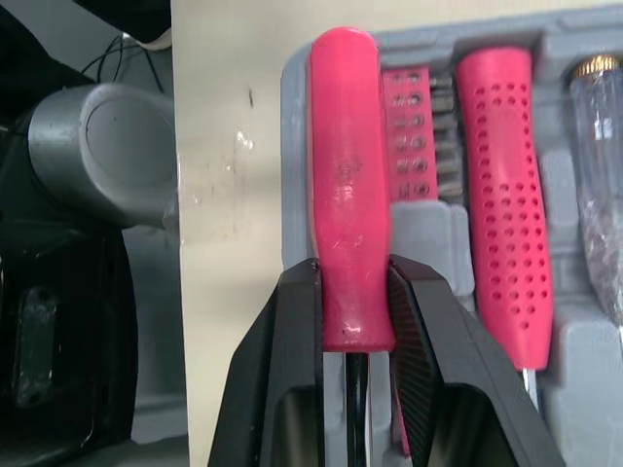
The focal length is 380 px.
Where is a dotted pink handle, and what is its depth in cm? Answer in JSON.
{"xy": [496, 186], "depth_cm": 12.0}
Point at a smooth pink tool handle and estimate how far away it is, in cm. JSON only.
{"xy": [349, 165], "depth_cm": 9.5}
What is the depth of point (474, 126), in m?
0.12
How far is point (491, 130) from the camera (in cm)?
12.2
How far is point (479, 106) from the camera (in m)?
0.13
